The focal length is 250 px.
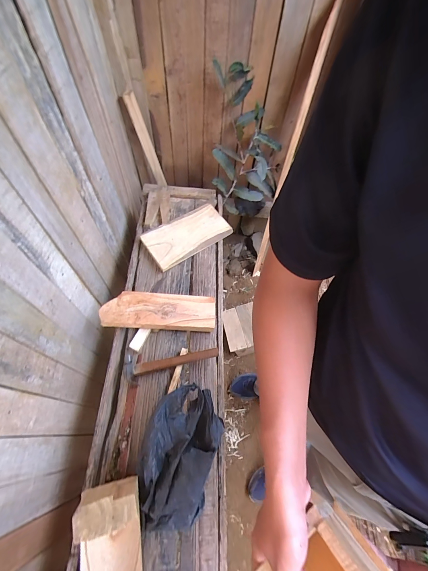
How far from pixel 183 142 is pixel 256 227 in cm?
71.3

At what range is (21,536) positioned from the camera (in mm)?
562

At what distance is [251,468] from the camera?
112.7 centimetres

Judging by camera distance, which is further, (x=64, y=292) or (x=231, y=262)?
(x=231, y=262)

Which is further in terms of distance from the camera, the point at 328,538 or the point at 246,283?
the point at 246,283

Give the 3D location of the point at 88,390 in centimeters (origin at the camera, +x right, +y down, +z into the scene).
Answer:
(-42.2, 35.3, 85.5)

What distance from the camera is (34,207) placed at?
55.7cm

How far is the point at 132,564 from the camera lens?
1.712ft

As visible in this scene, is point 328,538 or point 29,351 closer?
point 328,538

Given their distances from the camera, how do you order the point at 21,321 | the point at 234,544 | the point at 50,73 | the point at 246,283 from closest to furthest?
the point at 21,321 → the point at 50,73 → the point at 234,544 → the point at 246,283

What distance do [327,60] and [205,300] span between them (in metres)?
0.899

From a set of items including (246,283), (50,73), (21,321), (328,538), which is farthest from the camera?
(246,283)

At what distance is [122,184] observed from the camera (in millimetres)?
1115

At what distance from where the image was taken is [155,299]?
833 millimetres

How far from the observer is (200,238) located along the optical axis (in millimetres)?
981

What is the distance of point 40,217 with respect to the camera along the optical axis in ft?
1.905

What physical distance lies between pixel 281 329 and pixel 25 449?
629 mm

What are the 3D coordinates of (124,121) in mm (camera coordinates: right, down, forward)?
(-381, -697, 1083)

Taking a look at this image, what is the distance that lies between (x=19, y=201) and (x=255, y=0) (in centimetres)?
85.9

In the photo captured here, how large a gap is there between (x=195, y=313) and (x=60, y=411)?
462 mm

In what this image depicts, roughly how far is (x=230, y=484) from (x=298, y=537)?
1.009 m

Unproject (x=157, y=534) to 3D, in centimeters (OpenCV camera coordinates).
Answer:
(-12.8, 56.3, 57.6)

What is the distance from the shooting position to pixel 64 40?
0.643 metres
